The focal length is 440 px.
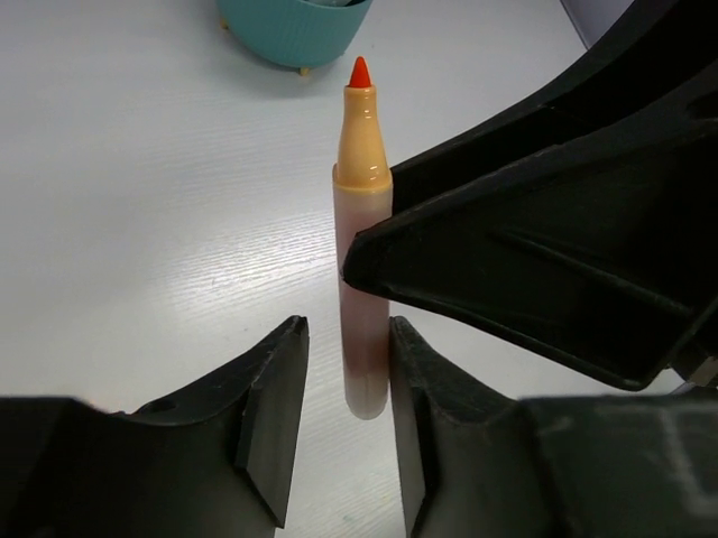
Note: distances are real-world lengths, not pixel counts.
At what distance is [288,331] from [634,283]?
8.8 centimetres

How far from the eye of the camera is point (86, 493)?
41 mm

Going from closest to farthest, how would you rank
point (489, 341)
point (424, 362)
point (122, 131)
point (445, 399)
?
1. point (445, 399)
2. point (424, 362)
3. point (122, 131)
4. point (489, 341)

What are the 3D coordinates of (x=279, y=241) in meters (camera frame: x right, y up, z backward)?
(-0.072, 0.030, -0.386)

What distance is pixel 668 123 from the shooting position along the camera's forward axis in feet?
0.280

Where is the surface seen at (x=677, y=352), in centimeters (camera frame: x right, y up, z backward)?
(7.3, -1.8, -10.1)

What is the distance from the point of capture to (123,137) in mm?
359

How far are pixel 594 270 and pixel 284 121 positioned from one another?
384 millimetres

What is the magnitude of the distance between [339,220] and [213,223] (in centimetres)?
28.9

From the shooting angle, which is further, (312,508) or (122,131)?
(122,131)

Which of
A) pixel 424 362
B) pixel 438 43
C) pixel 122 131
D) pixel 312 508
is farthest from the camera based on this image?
pixel 438 43

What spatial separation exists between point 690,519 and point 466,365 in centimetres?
40.5

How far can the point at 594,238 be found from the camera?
0.312 feet

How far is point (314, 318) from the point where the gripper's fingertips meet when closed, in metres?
0.230

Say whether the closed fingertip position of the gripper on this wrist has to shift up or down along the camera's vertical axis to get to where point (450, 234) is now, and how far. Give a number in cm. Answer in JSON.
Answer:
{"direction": "up", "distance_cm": 2.5}

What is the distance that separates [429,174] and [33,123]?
0.360 m

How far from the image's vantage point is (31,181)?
0.323 metres

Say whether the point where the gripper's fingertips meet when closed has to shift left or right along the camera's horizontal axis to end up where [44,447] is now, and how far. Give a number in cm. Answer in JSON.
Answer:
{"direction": "left", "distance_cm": 2.0}

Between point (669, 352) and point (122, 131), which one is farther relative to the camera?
point (122, 131)

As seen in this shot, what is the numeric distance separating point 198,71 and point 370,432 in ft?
1.187

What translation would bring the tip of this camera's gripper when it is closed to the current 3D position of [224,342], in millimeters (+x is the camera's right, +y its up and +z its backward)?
(-101, -36, -191)

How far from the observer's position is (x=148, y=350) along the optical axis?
0.318 meters

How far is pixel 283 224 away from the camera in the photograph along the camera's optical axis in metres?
0.392

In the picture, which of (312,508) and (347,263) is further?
(312,508)

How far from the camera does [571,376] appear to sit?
1.541 feet

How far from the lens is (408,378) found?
0.302 ft

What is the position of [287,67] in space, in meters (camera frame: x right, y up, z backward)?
(-0.077, 0.214, -0.449)
